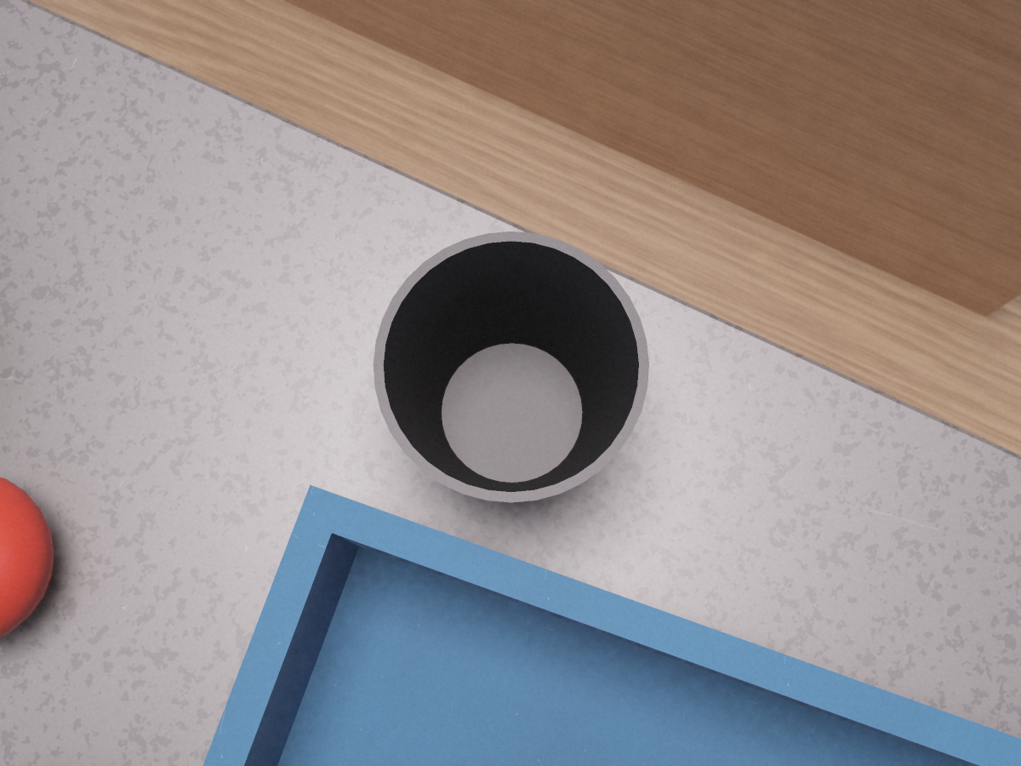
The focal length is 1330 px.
Checking: how far is the cup seen at (510, 367) from the surface at (397, 676)?
A: 0.116 m B: 0.253 m C: 0.553 m
-> A
Could you estimate how far the cup seen at (510, 367) is from the camera?
A: 0.863 m B: 0.481 m
-> B
Depth of the surface at (324, 757) from the viewer?
A: 1.500 m B: 0.681 m C: 0.458 m D: 1.010 m
-> C
